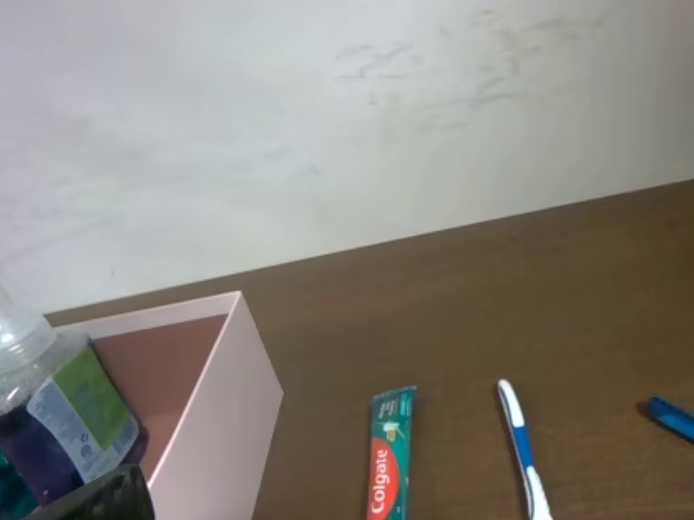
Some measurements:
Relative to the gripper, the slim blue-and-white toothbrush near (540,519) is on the right.
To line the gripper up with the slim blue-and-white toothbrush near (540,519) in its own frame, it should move 63mm right and 135mm down.
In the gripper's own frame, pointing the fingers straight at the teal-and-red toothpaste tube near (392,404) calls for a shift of 12mm left and 143mm down.
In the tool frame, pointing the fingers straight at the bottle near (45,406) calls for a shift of 210mm left and 114mm down.
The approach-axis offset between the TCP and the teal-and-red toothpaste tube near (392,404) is 223mm.
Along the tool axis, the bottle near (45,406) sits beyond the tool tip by 179mm.
